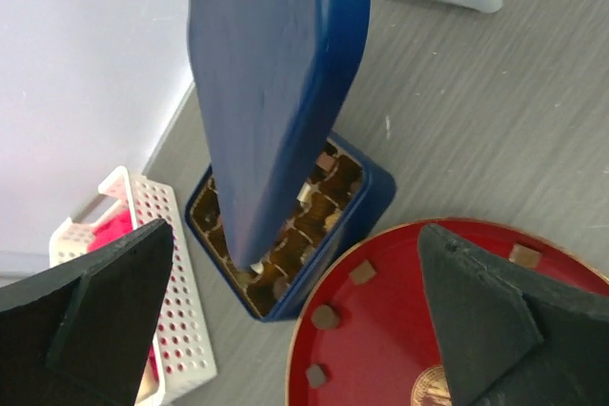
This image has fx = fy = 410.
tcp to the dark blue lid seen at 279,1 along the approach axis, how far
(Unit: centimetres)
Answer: 3.6 cm
